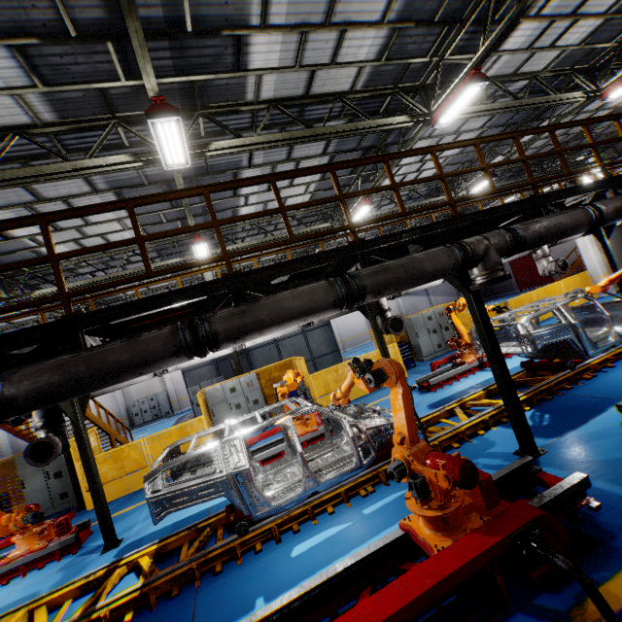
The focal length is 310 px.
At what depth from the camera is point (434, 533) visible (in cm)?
351

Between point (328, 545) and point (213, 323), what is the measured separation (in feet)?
12.3

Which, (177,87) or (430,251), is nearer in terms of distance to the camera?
(430,251)

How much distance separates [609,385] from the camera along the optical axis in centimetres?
660

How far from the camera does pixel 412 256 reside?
4562mm

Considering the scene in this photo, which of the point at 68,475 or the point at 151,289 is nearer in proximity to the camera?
the point at 68,475

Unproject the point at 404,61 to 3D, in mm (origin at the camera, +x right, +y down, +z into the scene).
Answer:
(2504, -6657, 8305)

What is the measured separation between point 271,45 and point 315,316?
6.41 meters

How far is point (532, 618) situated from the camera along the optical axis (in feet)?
9.26

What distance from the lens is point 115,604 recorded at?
4543mm

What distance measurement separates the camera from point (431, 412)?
7637mm

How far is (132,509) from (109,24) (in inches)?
431

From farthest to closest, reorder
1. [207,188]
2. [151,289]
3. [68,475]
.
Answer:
[151,289] > [68,475] > [207,188]

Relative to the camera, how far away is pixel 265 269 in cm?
448

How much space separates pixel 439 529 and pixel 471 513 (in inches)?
18.8

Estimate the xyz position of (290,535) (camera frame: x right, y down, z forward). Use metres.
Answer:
(-0.35, 3.73, 5.17)

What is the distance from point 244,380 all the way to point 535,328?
9.85m

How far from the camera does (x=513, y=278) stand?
1320 inches

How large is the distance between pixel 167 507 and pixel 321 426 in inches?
196

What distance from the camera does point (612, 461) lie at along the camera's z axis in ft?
14.5

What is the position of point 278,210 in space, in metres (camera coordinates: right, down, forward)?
(-0.48, -1.50, 4.62)

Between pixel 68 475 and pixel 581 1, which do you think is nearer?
pixel 581 1

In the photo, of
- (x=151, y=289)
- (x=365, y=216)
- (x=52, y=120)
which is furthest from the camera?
(x=151, y=289)
